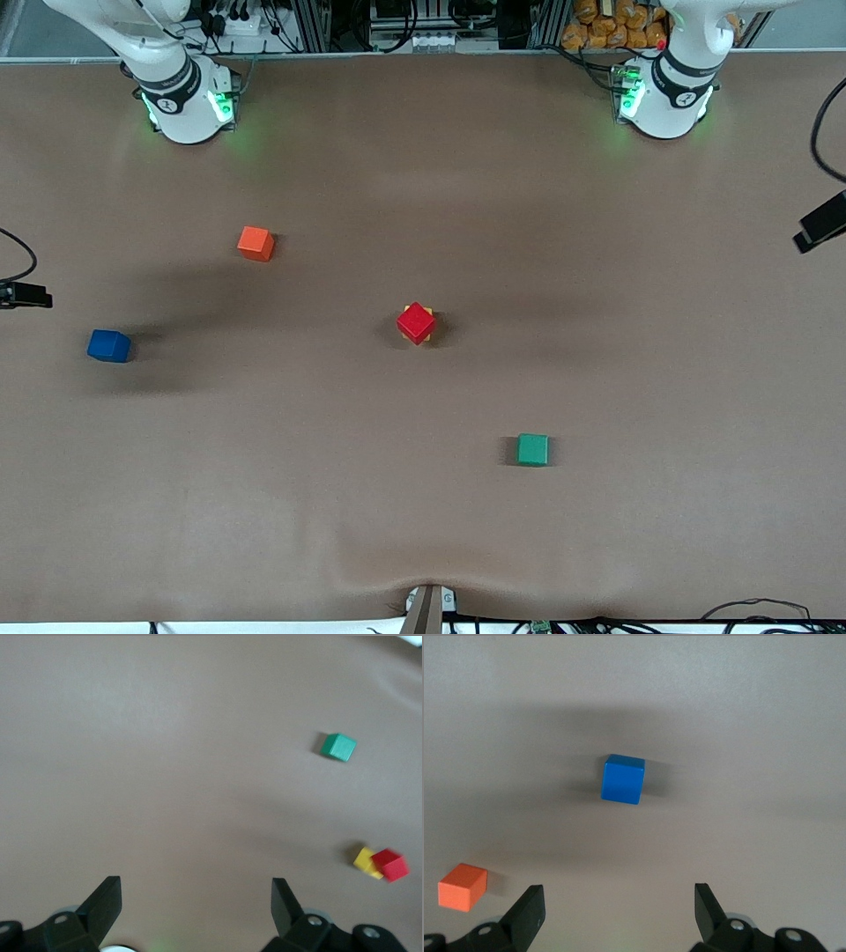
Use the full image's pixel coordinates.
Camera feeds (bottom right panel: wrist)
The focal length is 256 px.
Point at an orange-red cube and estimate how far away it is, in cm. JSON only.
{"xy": [463, 886], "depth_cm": 40.5}
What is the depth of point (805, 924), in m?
0.453
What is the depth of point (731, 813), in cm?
38.1
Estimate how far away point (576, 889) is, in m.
0.452
